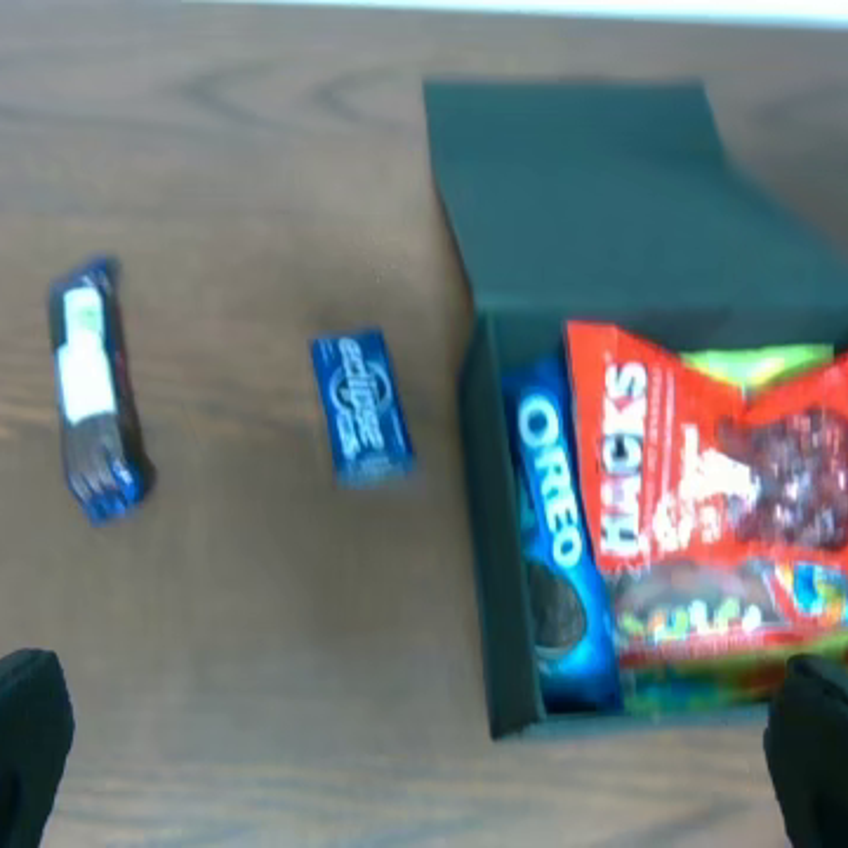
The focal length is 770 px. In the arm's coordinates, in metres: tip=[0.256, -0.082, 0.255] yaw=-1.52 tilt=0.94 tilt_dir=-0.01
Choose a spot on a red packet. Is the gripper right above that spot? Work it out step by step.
Red packet: at (729, 479)
Spot straight below the gripper: (354, 783)
Offset right in the picture: about 0.165 m
Offset up in the picture: about 0.126 m
Picture right, in the arm's axes = (cos(yaw), sin(yaw)) = (cos(-1.52), sin(-1.52)) = (0.051, -0.999)
Picture up, in the arm's axes = (-sin(yaw), cos(yaw)) = (0.999, 0.051)
Move = offset right * picture right + offset up * picture up = 0.165 * (0.051, -0.999) + 0.126 * (0.999, 0.051) = (0.134, -0.158) m
Target = tip + move = (0.256, -0.082) + (0.134, -0.158) = (0.390, -0.240) m
Length of the move = sqrt(0.134^2 + (-0.158)^2) = 0.207 m
Lined up (within 0.02 m)? 0.207 >= 0.02, so no
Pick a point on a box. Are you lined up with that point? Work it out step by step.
Box: at (613, 227)
Spot straight below the gripper: (354, 783)
Offset right in the picture: about 0.128 m
Offset up in the picture: about 0.273 m
Picture right, in the arm's axes = (cos(yaw), sin(yaw)) = (cos(-1.52), sin(-1.52)) = (0.051, -0.999)
Picture up, in the arm's axes = (-sin(yaw), cos(yaw)) = (0.999, 0.051)
Move = offset right * picture right + offset up * picture up = 0.128 * (0.051, -0.999) + 0.273 * (0.999, 0.051) = (0.279, -0.114) m
Target = tip + move = (0.256, -0.082) + (0.279, -0.114) = (0.535, -0.196) m
Length of the move = sqrt(0.279^2 + (-0.114)^2) = 0.301 m
Lined up (within 0.02 m)? 0.301 >= 0.02, so no
